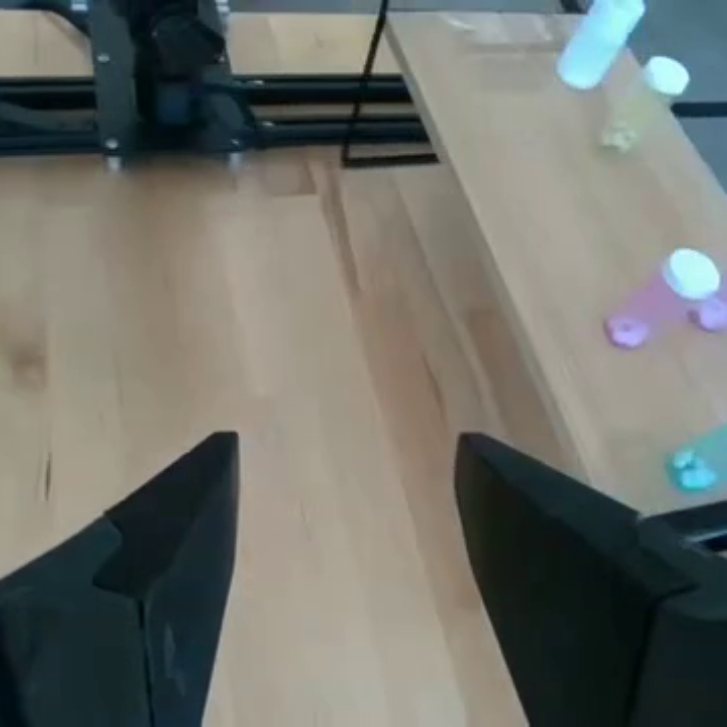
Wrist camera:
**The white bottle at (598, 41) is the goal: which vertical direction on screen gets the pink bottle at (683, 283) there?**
up

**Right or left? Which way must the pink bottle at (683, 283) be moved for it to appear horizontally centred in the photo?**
left

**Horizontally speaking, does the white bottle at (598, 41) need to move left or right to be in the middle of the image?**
left

